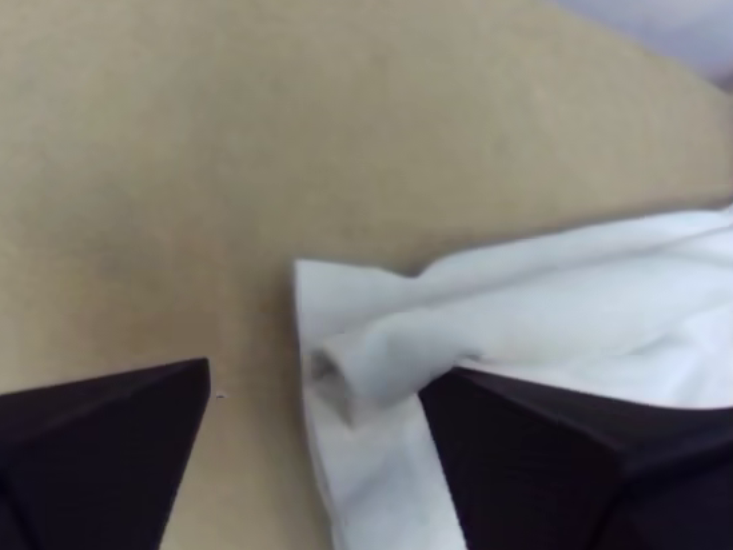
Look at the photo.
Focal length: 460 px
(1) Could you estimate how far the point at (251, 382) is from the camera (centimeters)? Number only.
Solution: 13.9
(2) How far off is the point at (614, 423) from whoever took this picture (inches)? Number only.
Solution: 2.3
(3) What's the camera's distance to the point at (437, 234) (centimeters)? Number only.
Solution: 17.6
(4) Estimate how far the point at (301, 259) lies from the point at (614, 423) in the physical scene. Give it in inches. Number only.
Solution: 4.4
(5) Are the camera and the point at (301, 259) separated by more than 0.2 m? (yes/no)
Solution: No
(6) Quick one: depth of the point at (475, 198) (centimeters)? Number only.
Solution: 18.8
